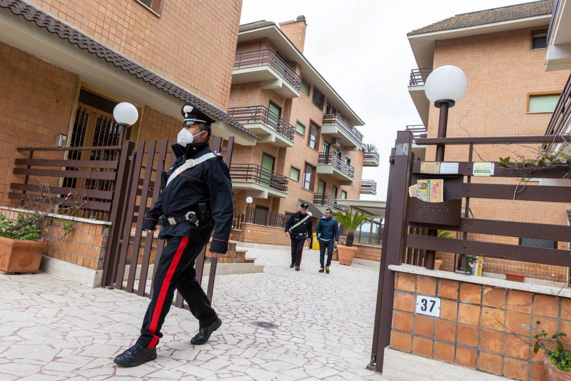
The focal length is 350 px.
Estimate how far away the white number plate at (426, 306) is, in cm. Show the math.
Endpoints: (415, 304), (440, 307)
True size ≈ 20.6 cm
Size in pixels = sqrt((440 - 415)^2 + (307 - 304)^2) = 25 px
Distance from the camera = focal length * true size / size in pixels = 350 * 20.6 / 25 = 288.4 cm
